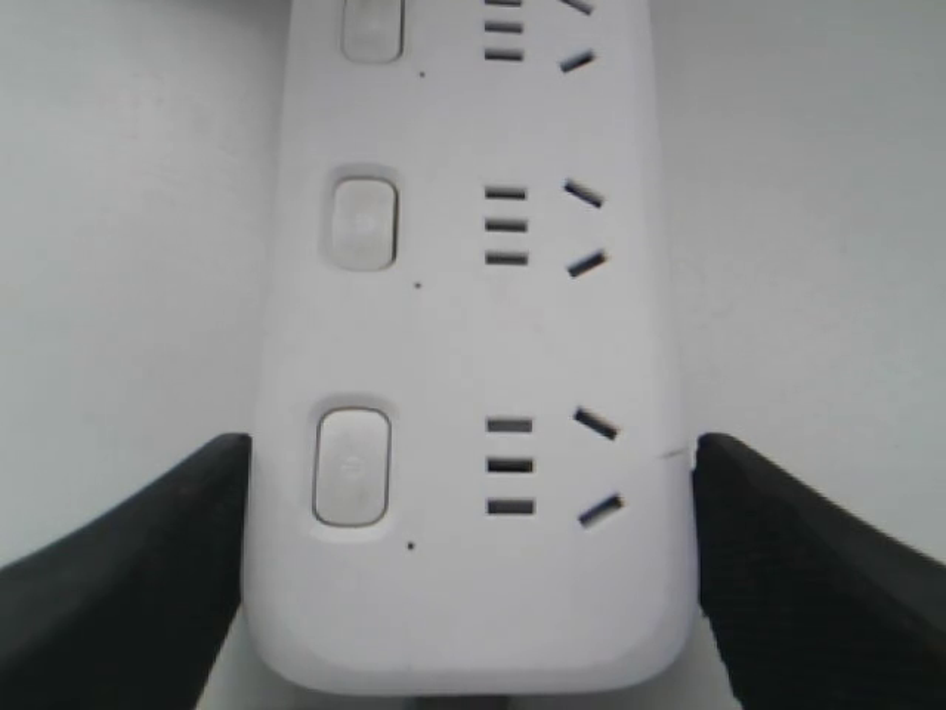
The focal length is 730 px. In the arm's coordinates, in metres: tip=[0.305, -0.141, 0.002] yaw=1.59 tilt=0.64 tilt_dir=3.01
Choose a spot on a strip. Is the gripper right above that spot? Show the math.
Strip: at (473, 340)
Spot straight below the gripper: (480, 516)
Gap right in the picture ≈ -0.001 m
Gap up in the picture ≈ 0.028 m
Picture right, in the arm's axes = (cos(yaw), sin(yaw)) = (cos(1.59), sin(1.59)) = (-0.019, 1.000)
Picture up, in the arm's axes = (-sin(yaw), cos(yaw)) = (-1.000, -0.019)
Move = gap right × picture right + gap up × picture up = -0.001 × (-0.019, 1.000) + 0.028 × (-1.000, -0.019) = (-0.028, -0.002) m
Goal = tip + move = (0.305, -0.141) + (-0.028, -0.002) = (0.277, -0.143) m
Length of the move = √((-0.028)² + (-0.002)²) = 0.028 m
Lined up (within 0.02 m)? 0.028 ≥ 0.02, so no
